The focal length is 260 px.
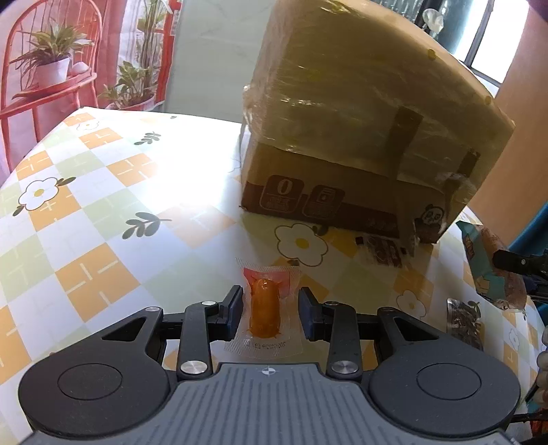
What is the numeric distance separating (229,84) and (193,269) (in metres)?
1.383

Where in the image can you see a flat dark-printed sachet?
[385,251]

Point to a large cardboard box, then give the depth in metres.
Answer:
[370, 137], 0.188 metres

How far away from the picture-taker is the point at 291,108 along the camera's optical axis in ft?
0.560

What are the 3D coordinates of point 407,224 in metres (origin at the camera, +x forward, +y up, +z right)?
(0.257, 0.010, 0.151)

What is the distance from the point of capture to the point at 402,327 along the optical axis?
8.2cm

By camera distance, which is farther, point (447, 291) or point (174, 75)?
point (174, 75)

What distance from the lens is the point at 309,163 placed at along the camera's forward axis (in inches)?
8.18

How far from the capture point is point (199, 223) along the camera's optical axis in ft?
0.726

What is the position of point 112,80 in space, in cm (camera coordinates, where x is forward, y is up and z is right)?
(69.7, 57.4, -60.2)

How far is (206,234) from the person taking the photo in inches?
8.46

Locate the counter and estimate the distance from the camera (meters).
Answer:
(102,219), 0.190 meters

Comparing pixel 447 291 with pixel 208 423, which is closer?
pixel 208 423

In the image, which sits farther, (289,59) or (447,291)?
(447,291)

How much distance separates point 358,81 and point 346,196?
0.111 meters

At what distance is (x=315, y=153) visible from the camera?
7.80 inches

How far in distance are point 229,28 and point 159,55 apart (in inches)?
16.81

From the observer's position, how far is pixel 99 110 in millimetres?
330

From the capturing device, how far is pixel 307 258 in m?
0.228

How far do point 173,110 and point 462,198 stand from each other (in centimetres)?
144.8
